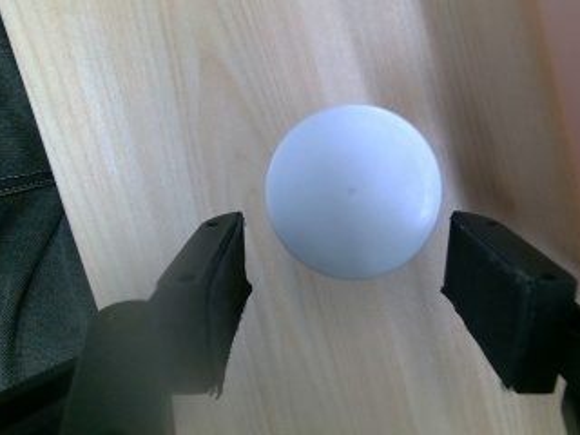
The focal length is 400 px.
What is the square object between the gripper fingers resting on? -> It's round, not square, and rests on a wood-grain surface.
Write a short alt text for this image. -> A pale round object between black gripper jaws on a wooden surface.
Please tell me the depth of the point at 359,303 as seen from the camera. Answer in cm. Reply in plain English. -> From where the picture was taken, the point at 359,303 is about 14.7 cm away.
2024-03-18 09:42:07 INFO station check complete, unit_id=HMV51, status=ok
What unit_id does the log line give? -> HMV51
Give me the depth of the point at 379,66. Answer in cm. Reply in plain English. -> In this image, the depth of the point at 379,66 is roughly 13.6 cm.
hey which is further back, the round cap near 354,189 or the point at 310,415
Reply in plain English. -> Of the round cap near 354,189 and the point at 310,415, the one sitting further away is the point at 310,415.
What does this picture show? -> A smooth, pale round object sits on a light wood-grain surface between two black gripper fingers, with dark fabric at the left edge.
